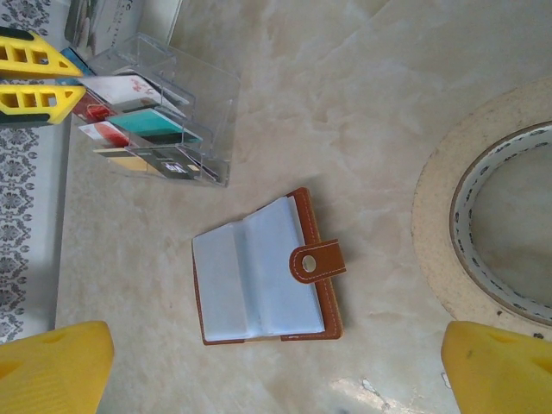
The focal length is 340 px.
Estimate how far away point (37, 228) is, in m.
0.651
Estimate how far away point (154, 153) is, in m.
0.321
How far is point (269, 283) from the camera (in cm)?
25.9
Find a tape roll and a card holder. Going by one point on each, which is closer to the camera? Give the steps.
Tape roll: at (517, 216), depth ≈ 16.8 cm
Card holder: at (263, 276), depth ≈ 26.4 cm
Depths: 16.8 < 26.4
Answer: tape roll
